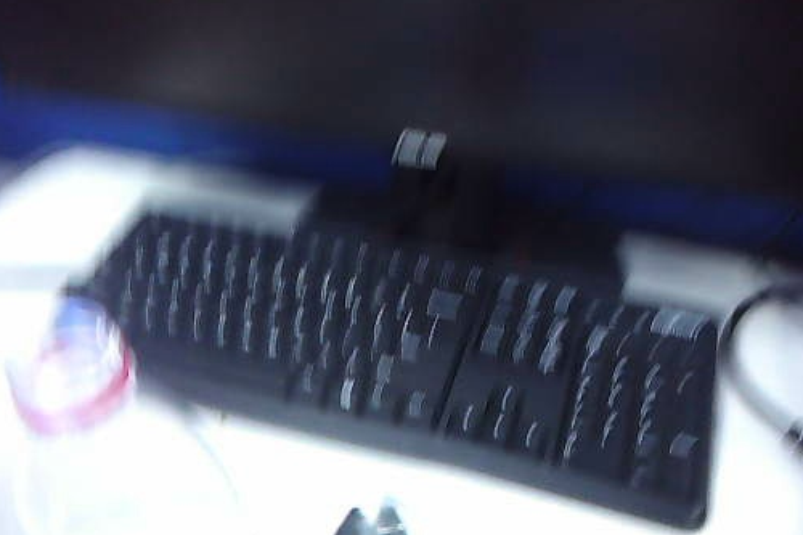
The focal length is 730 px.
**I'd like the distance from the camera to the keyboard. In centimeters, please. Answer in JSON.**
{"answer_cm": 44.6}

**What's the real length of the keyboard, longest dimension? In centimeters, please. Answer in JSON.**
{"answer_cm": 42.5}

